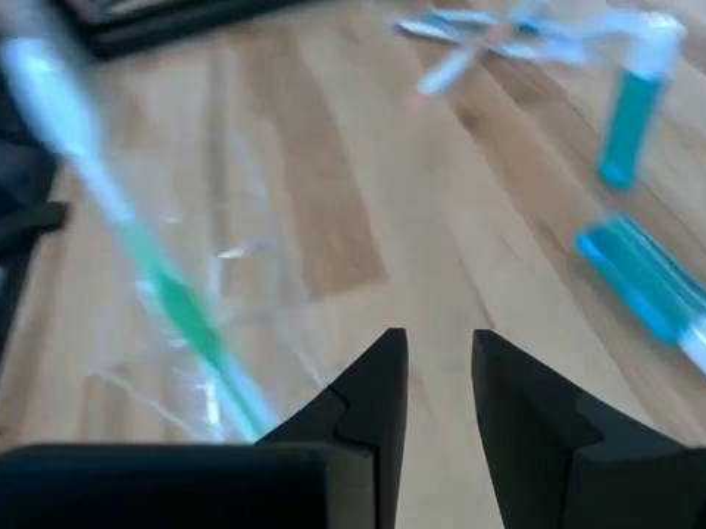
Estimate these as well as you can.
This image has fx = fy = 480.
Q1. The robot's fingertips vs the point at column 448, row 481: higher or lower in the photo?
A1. Higher

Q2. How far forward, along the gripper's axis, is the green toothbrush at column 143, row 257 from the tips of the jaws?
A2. 200 millimeters

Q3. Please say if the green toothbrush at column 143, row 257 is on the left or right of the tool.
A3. Left

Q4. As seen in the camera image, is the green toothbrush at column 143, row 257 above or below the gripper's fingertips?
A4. Above

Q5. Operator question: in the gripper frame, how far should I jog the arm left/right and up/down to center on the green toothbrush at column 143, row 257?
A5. Left: 177 millimeters and down: 50 millimeters

